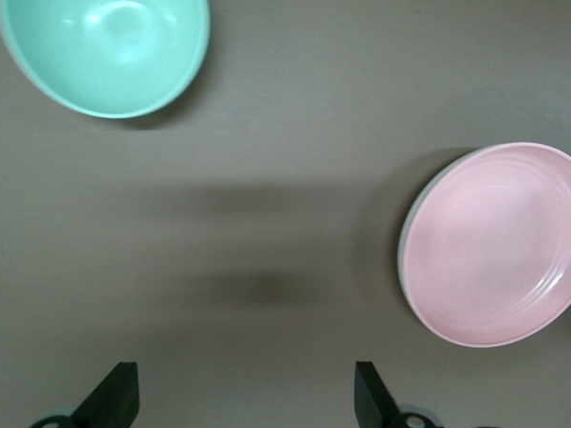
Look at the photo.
What 3D move, in the hand's own frame, puts the fingertips on the pink plate at (486, 248), in meters?
Answer:
Right by 0.224 m, up by 0.028 m, forward by 0.201 m
